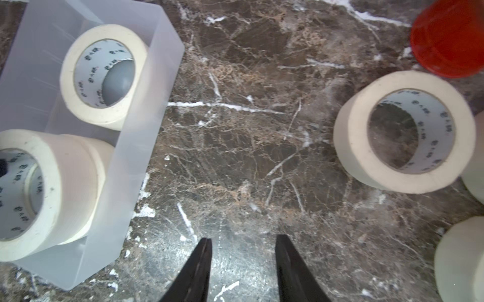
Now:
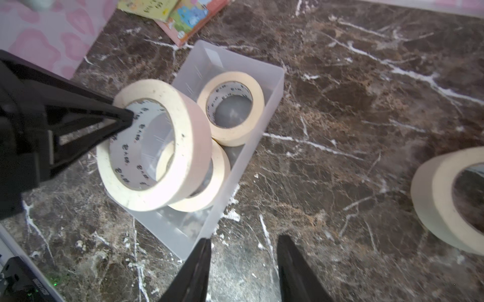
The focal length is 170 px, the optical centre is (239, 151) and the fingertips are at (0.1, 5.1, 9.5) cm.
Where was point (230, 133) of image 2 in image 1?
[113, 112]
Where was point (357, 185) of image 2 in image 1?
[279, 144]
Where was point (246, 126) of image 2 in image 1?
[129, 97]
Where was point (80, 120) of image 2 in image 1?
out of view
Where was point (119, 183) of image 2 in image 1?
out of view
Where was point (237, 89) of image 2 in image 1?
[118, 51]
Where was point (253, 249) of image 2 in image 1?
[175, 244]
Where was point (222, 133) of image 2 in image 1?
[103, 114]
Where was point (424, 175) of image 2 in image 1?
[342, 117]
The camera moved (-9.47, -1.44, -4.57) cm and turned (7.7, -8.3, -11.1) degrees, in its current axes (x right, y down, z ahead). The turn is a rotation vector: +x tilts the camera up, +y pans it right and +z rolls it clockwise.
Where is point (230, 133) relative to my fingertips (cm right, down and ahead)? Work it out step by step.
In image 1: (113, 112)
Lens distortion: small
With the camera's turn undone = (113, 112) rotated by (-7.7, 8.3, 11.1) degrees = (157, 119)
Parallax in x = 157 - 230 = -73 px
Pixels from centre = 157 - 239 = -82 px
Depth = (focal length * move right - pixels from centre * move ahead) / parallax = (170 * (-9.47) - (-82) * (-4.57)) / (-73) = (-1609.9 - 374.74) / (-73) = -1984.64 / (-73) = 27.2 cm
Right of the camera ~ -1.5 cm
Down from the camera ~ -2.7 cm
Offset = (right, down, depth) - fingertips = (-1.5, -2.7, 27.2) - (0.1, 5.1, 9.5) = (-1.6, -7.8, 17.7) cm
Is that point where the fingertips would close? no
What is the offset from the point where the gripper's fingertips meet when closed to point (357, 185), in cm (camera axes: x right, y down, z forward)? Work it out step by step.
In image 1: (279, 144)
Lens distortion: small
With the camera's turn undone = (279, 144) rotated by (-7.7, 8.3, 11.1) degrees = (305, 178)
Parallax in x = 305 - 357 = -52 px
Pixels from centre = 305 - 239 = 66 px
Depth = (focal length * move right - pixels from centre * move ahead) / parallax = (170 * (-9.47) - 66 * (-4.57)) / (-52) = (-1609.9 - (-301.62)) / (-52) = -1308.28 / (-52) = 25.2 cm
Right of the camera ~ 17.5 cm
Down from the camera ~ 4.8 cm
Offset = (right, down, depth) - fingertips = (17.5, 4.8, 25.2) - (0.1, 5.1, 9.5) = (17.4, -0.3, 15.7) cm
Is that point where the fingertips would close? no
